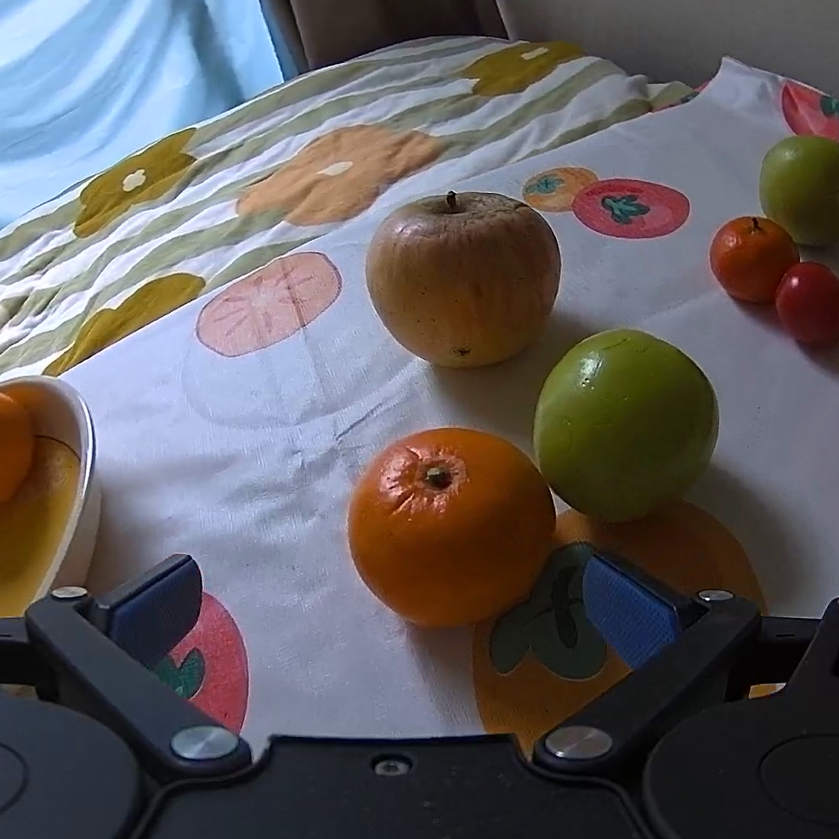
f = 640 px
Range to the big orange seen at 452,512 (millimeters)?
~159mm

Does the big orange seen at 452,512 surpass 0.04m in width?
yes

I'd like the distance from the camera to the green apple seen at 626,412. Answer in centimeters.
~16.1cm

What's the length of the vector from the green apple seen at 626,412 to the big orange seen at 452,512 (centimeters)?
~5.4cm

